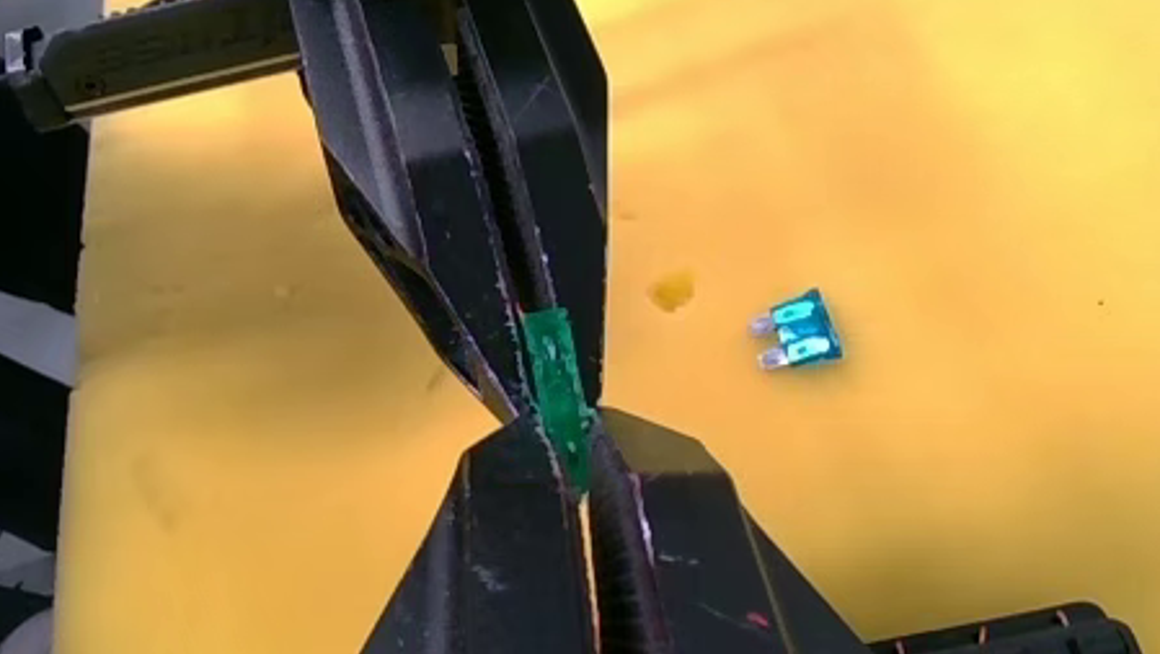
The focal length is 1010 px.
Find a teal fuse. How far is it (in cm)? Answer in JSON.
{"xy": [797, 337], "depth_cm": 23.5}
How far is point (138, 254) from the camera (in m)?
0.324
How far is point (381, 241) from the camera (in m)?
0.116
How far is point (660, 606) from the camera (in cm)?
6.7
